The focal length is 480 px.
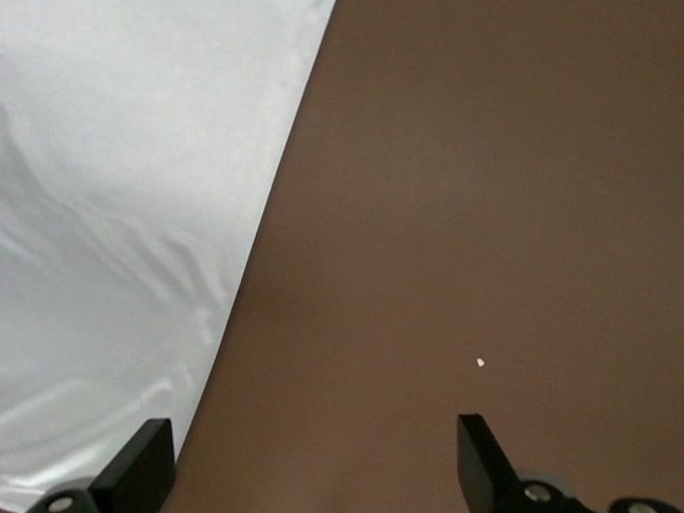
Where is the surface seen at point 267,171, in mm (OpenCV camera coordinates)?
(-82, -94, 532)

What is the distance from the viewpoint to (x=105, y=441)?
1.864 ft

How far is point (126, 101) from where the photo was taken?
1.688 ft

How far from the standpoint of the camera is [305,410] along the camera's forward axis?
0.575m

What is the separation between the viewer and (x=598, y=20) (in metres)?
0.525

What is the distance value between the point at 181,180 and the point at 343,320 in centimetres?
23.9

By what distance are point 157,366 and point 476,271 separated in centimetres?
38.3

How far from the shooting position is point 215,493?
1.920ft

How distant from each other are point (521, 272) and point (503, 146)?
0.147 meters

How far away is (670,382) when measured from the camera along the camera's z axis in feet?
1.942

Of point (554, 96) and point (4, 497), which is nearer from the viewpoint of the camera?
point (554, 96)

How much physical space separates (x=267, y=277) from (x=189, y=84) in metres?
0.226

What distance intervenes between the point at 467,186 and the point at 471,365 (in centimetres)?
21.1

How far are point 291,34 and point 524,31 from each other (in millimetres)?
257

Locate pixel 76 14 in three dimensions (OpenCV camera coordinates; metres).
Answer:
(-0.277, -0.253, 0.498)

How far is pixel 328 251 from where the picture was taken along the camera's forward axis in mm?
548

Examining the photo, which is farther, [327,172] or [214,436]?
[214,436]

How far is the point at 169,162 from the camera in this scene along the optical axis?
526 millimetres

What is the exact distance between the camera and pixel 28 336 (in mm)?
547

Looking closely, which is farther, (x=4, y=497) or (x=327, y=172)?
(x=4, y=497)

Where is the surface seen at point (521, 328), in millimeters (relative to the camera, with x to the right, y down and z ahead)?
(213, 86, 572)
